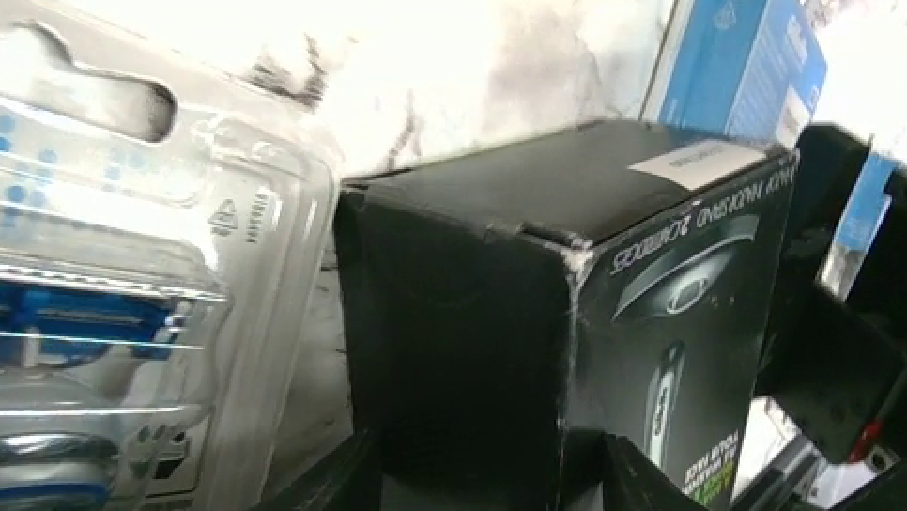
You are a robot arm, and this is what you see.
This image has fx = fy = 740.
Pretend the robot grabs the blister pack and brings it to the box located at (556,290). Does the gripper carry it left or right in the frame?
right
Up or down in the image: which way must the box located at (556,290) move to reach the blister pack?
up
